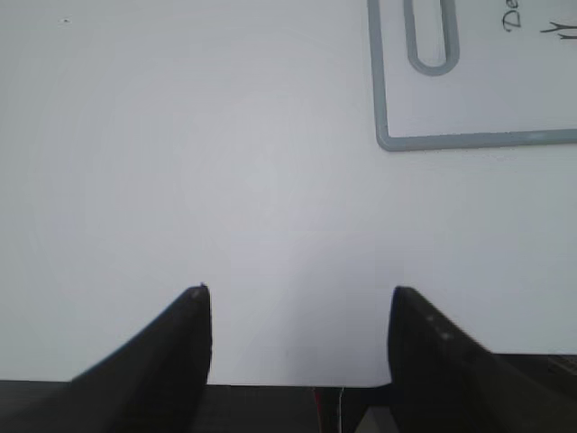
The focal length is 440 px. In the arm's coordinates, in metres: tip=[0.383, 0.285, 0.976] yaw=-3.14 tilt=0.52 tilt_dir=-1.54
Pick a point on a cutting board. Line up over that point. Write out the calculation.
Cutting board: pixel (471, 74)
Spot straight below the gripper: (297, 292)
Error right in the image ≈ 0.132 m
Error up in the image ≈ 0.168 m
Image right, in the arm's axes = (cos(yaw), sin(yaw)) = (cos(-3.14), sin(-3.14)) = (-1.000, -0.002)
Image up, in the arm's axes = (-sin(yaw), cos(yaw)) = (0.002, -1.000)
Move = error right · image right + error up · image up = 0.132 · (-1.000, -0.002) + 0.168 · (0.002, -1.000) = (-0.132, -0.168) m
New position = tip + move = (0.383, 0.285) + (-0.132, -0.168) = (0.251, 0.117) m
Distance to move = √((-0.132)² + (-0.168)²) = 0.214 m
Lined up already (within 0.02 m)? 0.214 ≥ 0.02, so no
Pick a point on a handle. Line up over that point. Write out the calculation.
Handle: pixel (449, 24)
Spot straight below the gripper: (297, 292)
Error right in the image ≈ 0.116 m
Error up in the image ≈ 0.209 m
Image right, in the arm's axes = (cos(yaw), sin(yaw)) = (cos(-3.14), sin(-3.14)) = (-1.000, -0.002)
Image up, in the arm's axes = (-sin(yaw), cos(yaw)) = (0.002, -1.000)
Move = error right · image right + error up · image up = 0.116 · (-1.000, -0.002) + 0.209 · (0.002, -1.000) = (-0.116, -0.209) m
New position = tip + move = (0.383, 0.285) + (-0.116, -0.209) = (0.267, 0.076) m
Distance to move = √((-0.116)² + (-0.209)²) = 0.239 m
Lined up already (within 0.02 m)? 0.239 ≥ 0.02, so no
